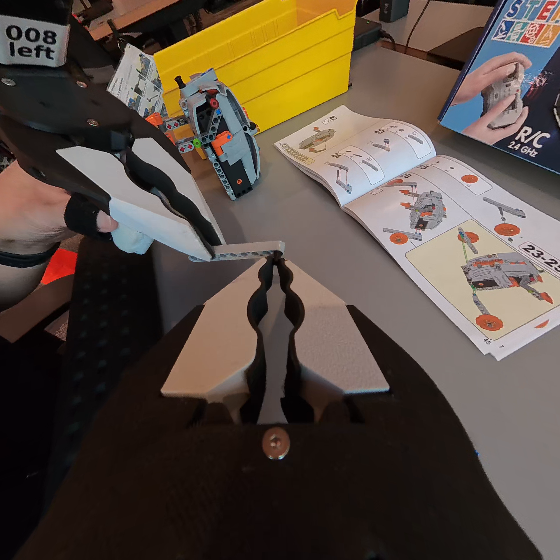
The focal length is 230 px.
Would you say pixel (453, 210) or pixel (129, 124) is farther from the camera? pixel (453, 210)
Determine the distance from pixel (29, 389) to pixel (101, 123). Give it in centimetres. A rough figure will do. 23
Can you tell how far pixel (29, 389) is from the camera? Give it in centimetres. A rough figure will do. 21
